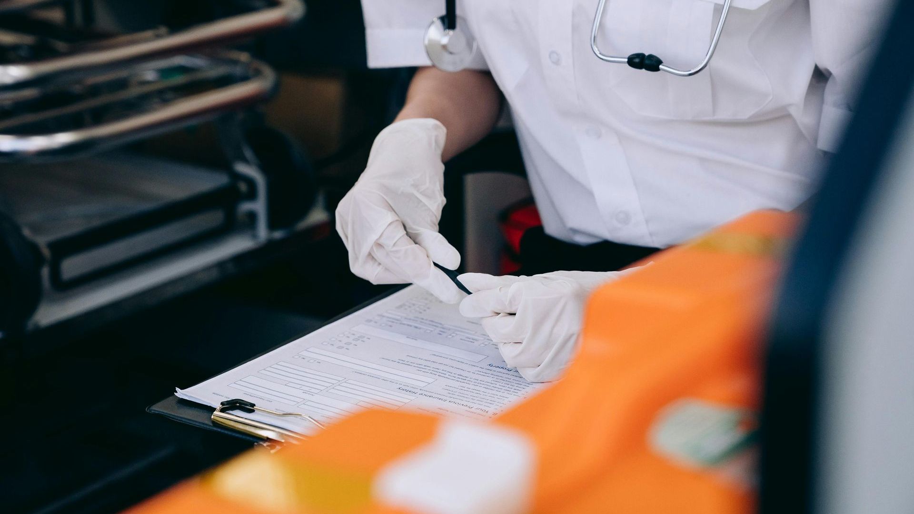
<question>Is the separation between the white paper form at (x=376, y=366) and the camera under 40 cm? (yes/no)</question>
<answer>no</answer>
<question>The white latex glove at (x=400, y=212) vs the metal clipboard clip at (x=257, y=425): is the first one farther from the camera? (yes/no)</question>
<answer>yes</answer>
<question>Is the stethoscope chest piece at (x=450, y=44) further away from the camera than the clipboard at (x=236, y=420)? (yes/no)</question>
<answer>yes</answer>
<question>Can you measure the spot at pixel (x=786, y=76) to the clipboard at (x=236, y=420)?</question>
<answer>The distance from the spot at pixel (x=786, y=76) to the clipboard at (x=236, y=420) is 53.4 cm.</answer>
